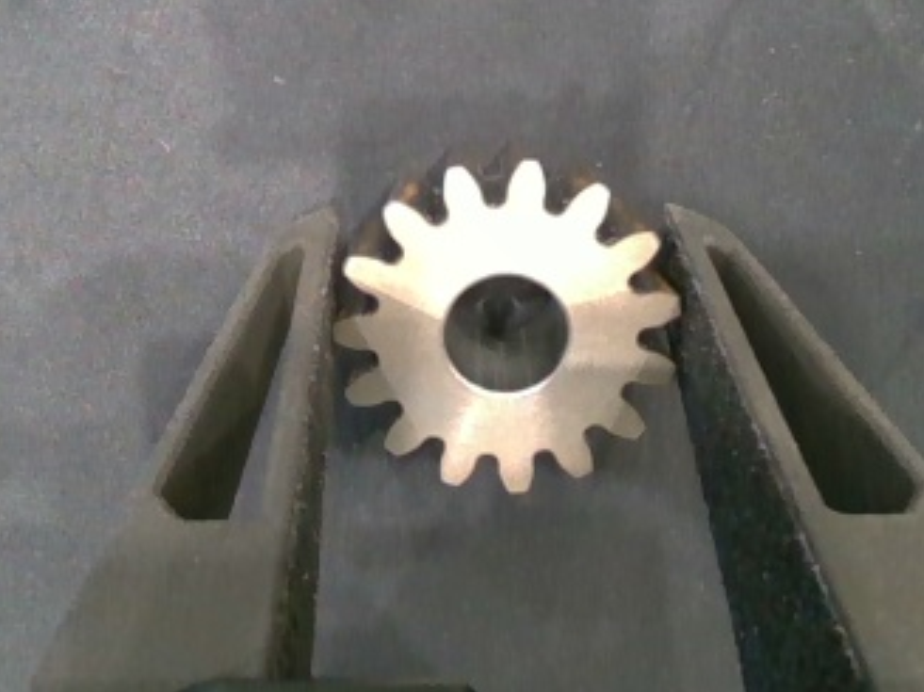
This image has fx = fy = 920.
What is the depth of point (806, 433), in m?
0.092
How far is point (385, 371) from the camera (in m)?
0.119
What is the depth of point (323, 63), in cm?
12.8
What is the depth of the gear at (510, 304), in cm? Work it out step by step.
Actual size ≈ 3.8 cm
Opposite edges: (491, 452), (529, 161)
Apparent size = √((529 − 491)² + (452 − 161)²) = 293 px
Depth = focal length × actual size / apparent size = 920 × 3.8 / 293 = 11.9 cm
